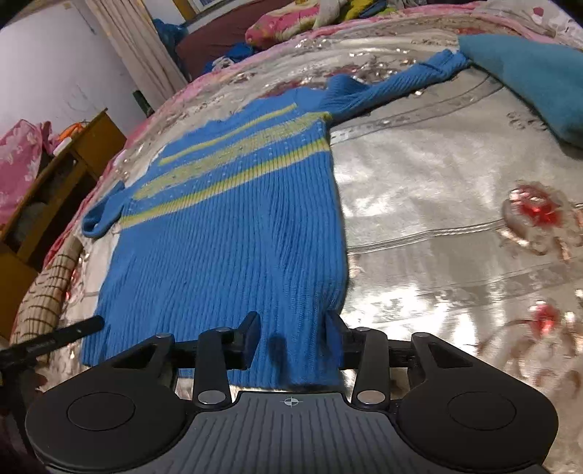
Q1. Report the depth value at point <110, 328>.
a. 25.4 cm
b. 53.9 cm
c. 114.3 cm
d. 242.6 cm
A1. a.

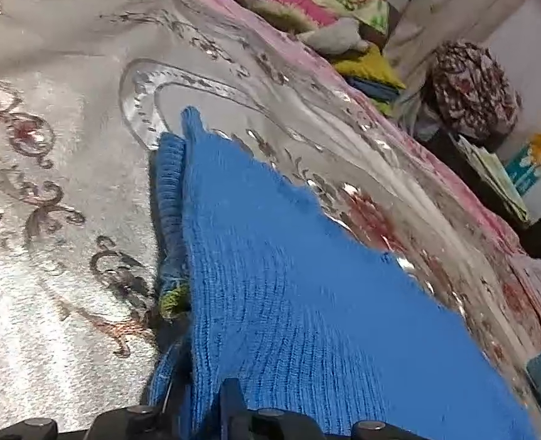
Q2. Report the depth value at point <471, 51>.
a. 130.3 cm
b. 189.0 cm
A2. b.

